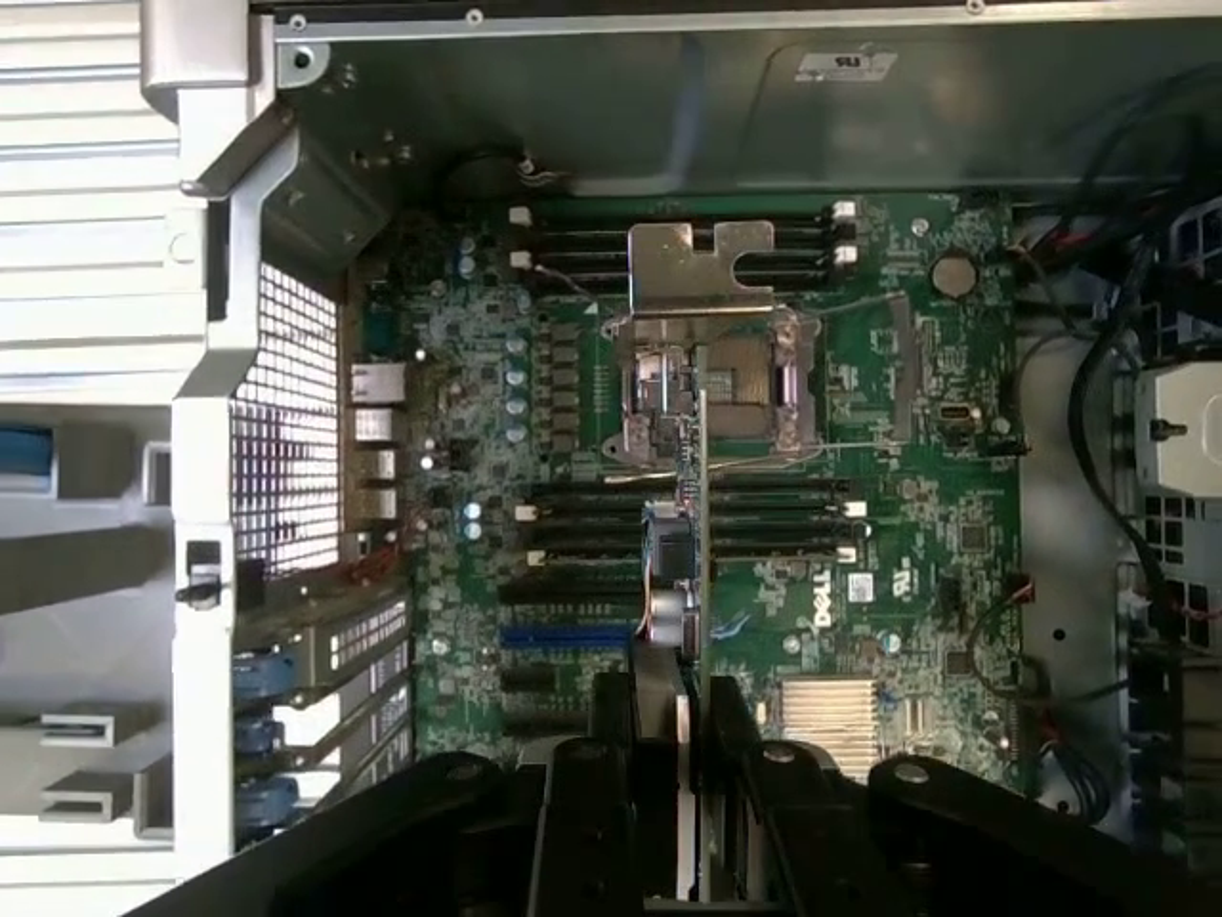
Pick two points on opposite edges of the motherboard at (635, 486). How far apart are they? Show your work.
Actual span ≈ 28.8 cm
Endpoints: (395, 485), (1015, 489)
Span in the image = √((1015 − 395)² + (489 − 485)²) = 620 px
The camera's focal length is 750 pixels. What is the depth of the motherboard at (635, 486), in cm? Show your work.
Depth = focal length × actual span / span in the image = 750 × 28.8 / 620 = 34.8 cm
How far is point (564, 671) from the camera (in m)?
0.352
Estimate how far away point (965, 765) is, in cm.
34.4
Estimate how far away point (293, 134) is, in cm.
22.2
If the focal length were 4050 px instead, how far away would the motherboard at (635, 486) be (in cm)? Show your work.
Depth = focal length × actual span / span in the image = 4050 × 28.8 / 620 = 188.1 cm
